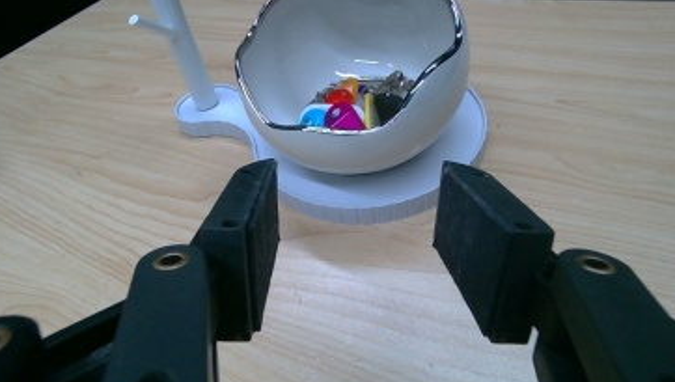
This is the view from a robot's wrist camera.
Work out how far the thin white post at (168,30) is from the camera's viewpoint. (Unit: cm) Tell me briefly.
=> About 28.2 cm.
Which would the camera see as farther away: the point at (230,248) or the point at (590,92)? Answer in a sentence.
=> The point at (590,92) is the farther one.
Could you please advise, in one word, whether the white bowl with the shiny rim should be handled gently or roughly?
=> Gently
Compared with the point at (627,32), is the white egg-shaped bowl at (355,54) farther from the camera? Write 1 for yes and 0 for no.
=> 0
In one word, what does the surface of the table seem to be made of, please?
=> Wood
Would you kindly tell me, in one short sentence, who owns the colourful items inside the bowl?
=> I'm sorry, but I can't tell who owns them from the photo.
